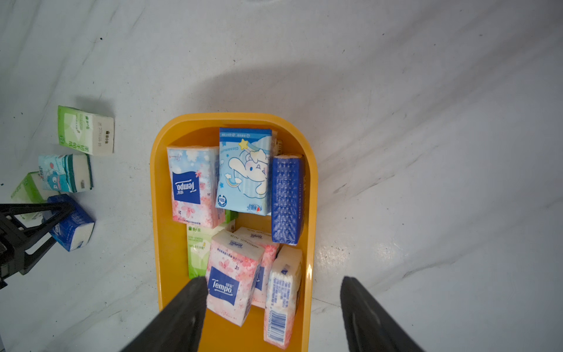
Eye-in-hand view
> Seen through the front of a slide of this image, which side holds the dark blue packet at (x=71, y=225), right or left?
Left
> Someone sees this photo directly on a screen. Which half, right or left, should they look at to find the part of the yellow storage box at (x=156, y=213)?
Left
> Which side of the image centre is crowded by the yellow storage box at (x=156, y=213), left or right?
Left
> Would cropping away the right half of the photo leave the dark blue packet at (x=71, y=225) in it?
Yes
